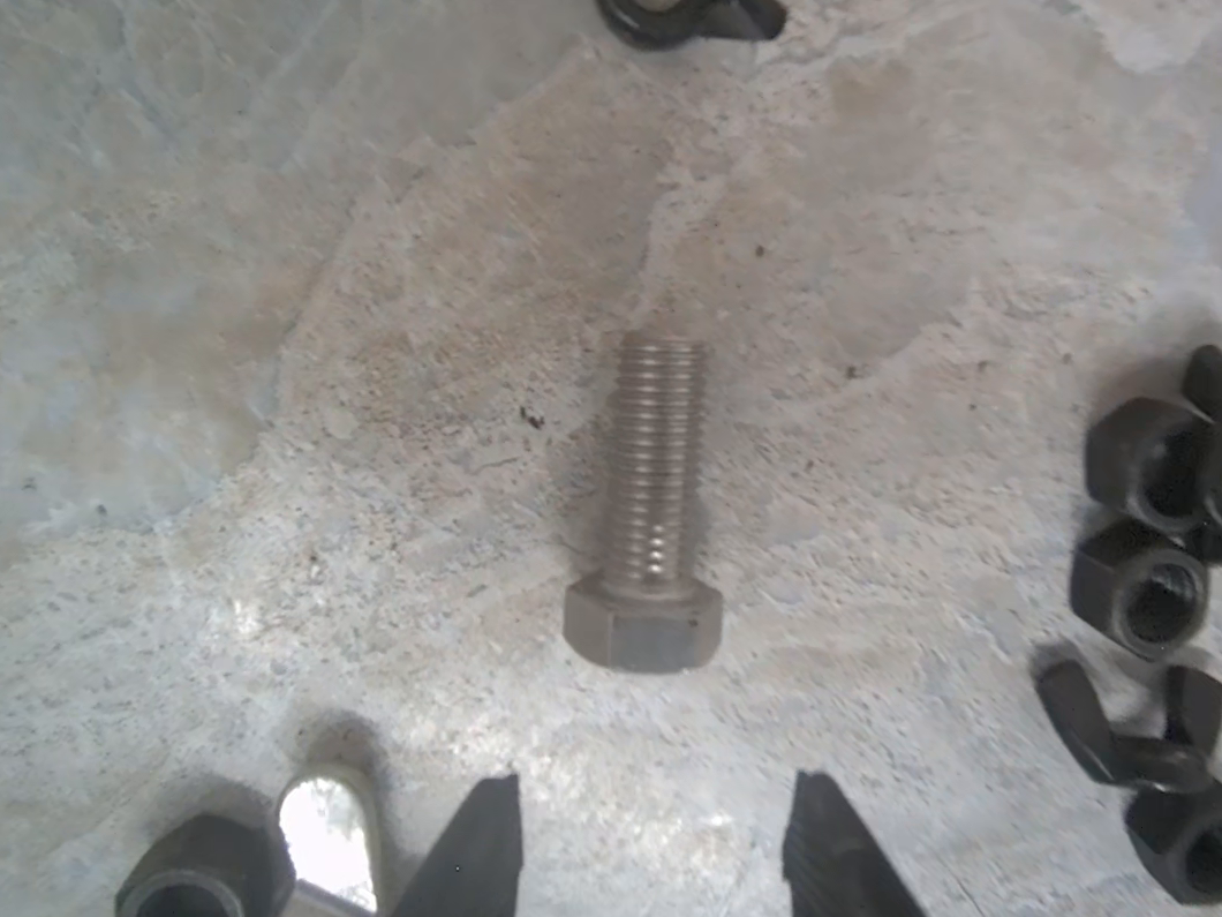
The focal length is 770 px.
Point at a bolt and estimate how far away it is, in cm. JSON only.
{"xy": [643, 618], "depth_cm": 13.5}
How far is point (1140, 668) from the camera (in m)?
0.159
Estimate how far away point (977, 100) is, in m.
0.137
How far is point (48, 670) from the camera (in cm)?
13.0
